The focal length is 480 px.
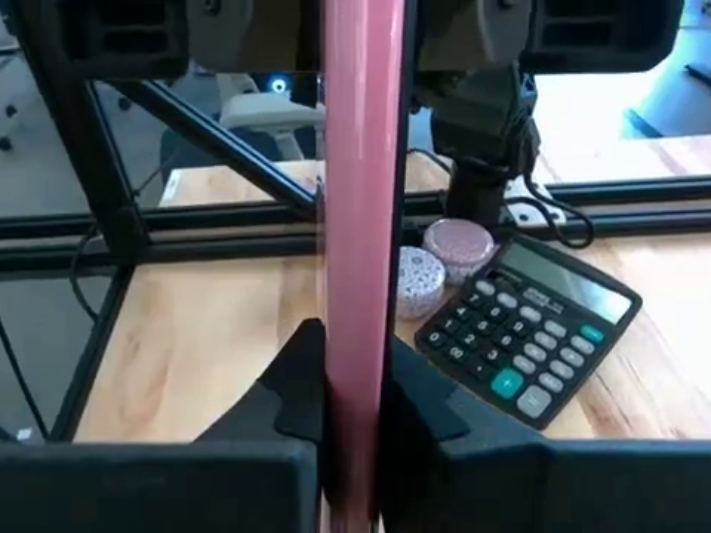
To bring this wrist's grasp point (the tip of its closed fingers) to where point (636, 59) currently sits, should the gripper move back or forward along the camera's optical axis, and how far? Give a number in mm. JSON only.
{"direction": "forward", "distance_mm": 32}

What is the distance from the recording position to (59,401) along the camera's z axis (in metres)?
0.382

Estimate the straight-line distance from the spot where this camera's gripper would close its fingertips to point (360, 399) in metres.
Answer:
0.035

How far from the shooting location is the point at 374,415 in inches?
2.98

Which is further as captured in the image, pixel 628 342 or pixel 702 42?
pixel 702 42

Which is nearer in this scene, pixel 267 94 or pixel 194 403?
pixel 194 403

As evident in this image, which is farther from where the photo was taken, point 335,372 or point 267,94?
point 267,94

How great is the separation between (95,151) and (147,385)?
205 mm

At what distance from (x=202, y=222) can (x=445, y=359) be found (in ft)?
0.959

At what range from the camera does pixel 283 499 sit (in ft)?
0.116

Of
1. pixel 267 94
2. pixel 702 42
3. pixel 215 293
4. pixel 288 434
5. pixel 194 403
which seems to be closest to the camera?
pixel 288 434

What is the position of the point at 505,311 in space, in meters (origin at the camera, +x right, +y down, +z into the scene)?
(0.121, 0.037, 0.410)

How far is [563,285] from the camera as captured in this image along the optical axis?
0.419 m

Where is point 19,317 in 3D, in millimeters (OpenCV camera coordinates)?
(-338, 52, 454)

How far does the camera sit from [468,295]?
0.424 metres

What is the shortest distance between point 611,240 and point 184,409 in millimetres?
435

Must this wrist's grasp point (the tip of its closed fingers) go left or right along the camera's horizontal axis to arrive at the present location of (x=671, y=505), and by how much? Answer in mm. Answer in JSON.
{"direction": "right", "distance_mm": 24}

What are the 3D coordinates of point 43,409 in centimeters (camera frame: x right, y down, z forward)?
(-26.1, 12.0, 38.0)

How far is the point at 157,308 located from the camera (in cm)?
44.1

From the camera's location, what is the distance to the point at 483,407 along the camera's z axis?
7.0 cm

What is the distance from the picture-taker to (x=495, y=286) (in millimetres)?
427

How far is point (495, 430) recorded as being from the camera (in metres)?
0.064

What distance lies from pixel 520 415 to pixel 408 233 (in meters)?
0.207

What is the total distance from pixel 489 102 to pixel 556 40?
272 millimetres

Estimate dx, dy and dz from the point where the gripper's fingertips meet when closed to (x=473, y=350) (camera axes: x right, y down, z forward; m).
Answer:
(0.092, 0.047, 0.282)

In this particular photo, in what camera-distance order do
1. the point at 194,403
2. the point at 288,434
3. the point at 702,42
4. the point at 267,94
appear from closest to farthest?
the point at 288,434
the point at 194,403
the point at 267,94
the point at 702,42

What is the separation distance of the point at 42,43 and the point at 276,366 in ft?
1.215
